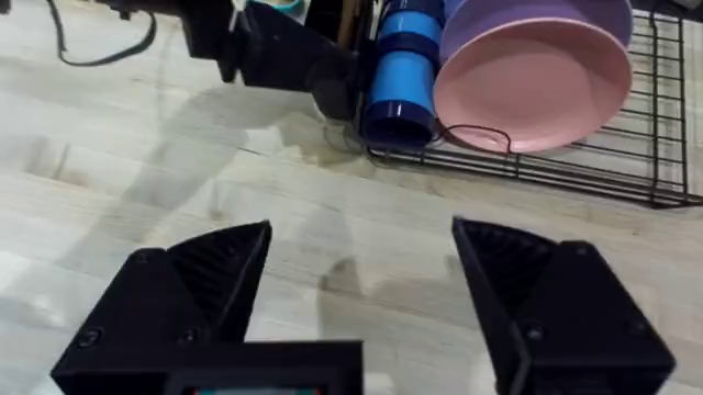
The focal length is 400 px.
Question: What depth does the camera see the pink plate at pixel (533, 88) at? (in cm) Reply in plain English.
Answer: 39.7 cm, roughly.

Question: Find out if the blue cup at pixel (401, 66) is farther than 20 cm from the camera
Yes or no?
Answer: Yes.

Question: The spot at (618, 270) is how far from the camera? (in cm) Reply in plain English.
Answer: Roughly 44.7 cm.

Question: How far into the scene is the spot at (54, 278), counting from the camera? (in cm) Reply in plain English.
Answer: Somewhere near 44.6 cm.

